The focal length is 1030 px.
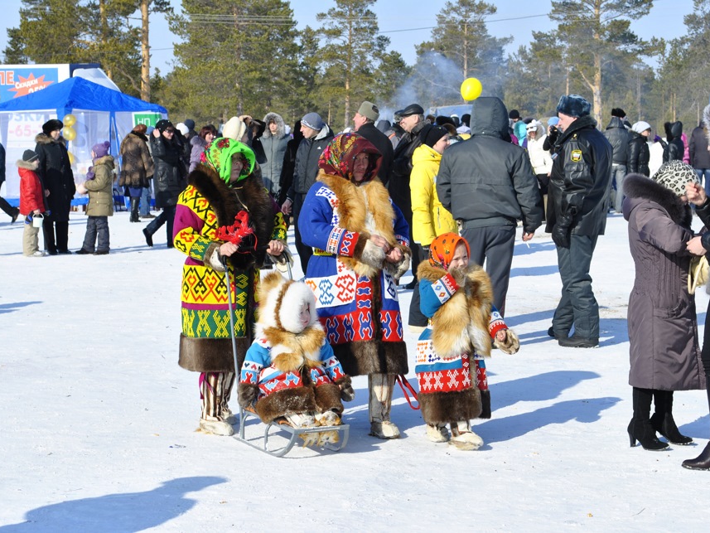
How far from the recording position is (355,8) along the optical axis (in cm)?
5900

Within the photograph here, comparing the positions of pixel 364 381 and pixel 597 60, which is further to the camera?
pixel 597 60

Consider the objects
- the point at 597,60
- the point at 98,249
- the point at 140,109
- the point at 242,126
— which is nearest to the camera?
the point at 242,126

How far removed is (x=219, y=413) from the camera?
5.71 m

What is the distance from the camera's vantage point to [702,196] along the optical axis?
4.98m

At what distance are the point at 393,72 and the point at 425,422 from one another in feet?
179

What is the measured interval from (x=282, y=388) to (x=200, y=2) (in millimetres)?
50920

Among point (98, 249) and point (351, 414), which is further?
point (98, 249)

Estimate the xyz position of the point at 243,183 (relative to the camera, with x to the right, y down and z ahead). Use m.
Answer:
(-0.60, -0.45, 5.56)

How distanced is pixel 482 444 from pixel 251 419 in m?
1.48

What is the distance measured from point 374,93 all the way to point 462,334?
53.8 meters

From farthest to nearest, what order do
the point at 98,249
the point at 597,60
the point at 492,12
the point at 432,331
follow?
the point at 492,12
the point at 597,60
the point at 98,249
the point at 432,331

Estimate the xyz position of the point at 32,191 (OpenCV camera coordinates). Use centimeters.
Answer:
(-447, -103, 1423)

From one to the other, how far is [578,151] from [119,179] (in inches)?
483

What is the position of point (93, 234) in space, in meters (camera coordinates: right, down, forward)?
(-3.88, -0.48, 15.19)

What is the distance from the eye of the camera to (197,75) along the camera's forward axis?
164 ft

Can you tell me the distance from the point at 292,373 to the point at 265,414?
0.24m

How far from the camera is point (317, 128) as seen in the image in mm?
11163

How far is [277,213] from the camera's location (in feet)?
18.6

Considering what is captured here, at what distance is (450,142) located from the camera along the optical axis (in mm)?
11387

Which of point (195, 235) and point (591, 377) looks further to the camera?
point (591, 377)

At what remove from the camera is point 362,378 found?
289 inches

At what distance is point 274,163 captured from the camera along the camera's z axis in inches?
559
